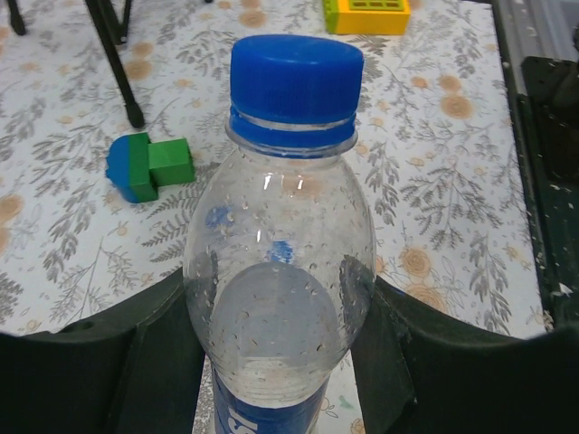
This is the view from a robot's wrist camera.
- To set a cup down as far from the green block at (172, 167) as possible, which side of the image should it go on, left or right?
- right
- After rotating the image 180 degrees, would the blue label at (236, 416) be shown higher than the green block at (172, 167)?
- yes
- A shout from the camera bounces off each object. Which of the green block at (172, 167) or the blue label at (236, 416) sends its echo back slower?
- the green block
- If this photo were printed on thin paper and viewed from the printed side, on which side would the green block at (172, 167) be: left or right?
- left
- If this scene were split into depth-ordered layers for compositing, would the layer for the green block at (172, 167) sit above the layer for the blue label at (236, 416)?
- no
